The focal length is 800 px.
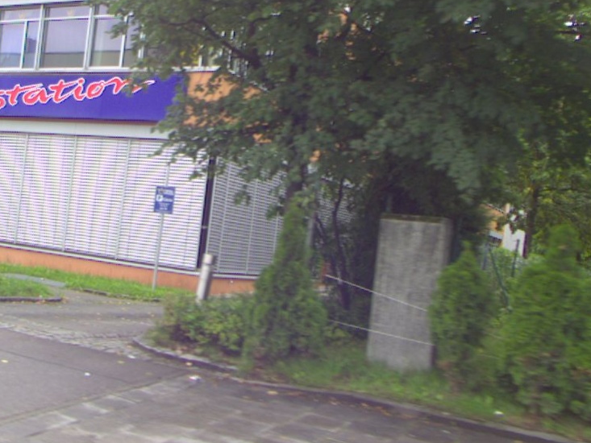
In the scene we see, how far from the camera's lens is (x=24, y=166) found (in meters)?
19.0

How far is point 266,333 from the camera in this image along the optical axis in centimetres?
709

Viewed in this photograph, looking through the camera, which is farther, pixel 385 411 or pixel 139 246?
pixel 139 246

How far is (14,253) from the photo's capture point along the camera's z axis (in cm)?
1891

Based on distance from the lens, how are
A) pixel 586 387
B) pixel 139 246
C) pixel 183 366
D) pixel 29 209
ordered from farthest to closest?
pixel 29 209
pixel 139 246
pixel 183 366
pixel 586 387

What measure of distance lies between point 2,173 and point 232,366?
554 inches

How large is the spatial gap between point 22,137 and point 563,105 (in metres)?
13.4

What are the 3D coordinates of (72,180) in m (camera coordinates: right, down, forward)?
(-5.32, -0.95, 18.44)

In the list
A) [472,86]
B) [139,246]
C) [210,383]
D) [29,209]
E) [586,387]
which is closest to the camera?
[586,387]

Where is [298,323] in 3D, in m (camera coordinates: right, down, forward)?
(0.01, 0.87, 7.10)

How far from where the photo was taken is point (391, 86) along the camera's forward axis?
26.9 feet

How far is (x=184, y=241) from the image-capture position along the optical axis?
17096 millimetres

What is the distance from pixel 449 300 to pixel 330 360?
3.93 ft

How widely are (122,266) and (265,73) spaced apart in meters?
9.94

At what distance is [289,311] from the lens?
712 centimetres

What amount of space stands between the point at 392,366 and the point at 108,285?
883cm

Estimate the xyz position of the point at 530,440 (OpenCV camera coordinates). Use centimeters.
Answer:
(166, 153, 606)

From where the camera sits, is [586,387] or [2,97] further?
[2,97]

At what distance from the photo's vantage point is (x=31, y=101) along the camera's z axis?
61.8 ft

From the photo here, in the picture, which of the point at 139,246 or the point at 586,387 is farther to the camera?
the point at 139,246

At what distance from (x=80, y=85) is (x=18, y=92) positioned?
2.01 meters

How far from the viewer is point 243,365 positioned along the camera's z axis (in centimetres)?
721

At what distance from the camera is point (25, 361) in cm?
673
